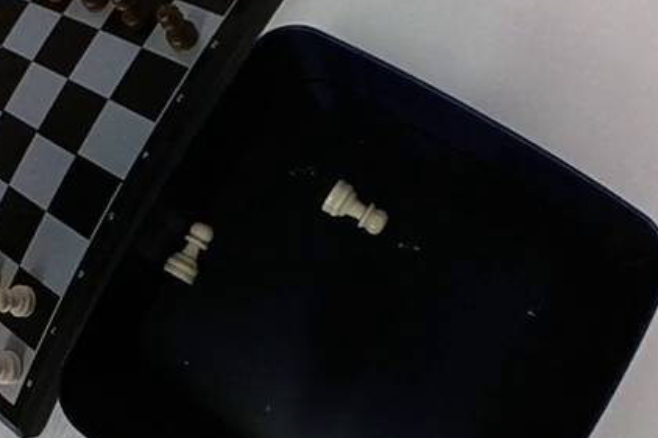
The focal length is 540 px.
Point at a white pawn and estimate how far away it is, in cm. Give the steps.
Position in the image: (181, 267)
Opposite edges: (177, 276), (203, 225)
Size in the image = sqrt((203 - 177)**2 + (276 - 225)**2) = 57 px
Real size ~ 2.6 cm
Depth = focal length * real size / size in the image = 540 * 2.6 / 57 = 24.6 cm
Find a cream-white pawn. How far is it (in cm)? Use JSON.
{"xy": [2, 368], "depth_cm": 23.0}
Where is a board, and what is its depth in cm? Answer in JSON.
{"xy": [30, 119], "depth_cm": 25.4}
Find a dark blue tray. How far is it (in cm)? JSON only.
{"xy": [362, 404], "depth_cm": 23.2}
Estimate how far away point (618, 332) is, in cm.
18.5
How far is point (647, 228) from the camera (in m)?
0.168
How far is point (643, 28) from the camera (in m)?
0.233
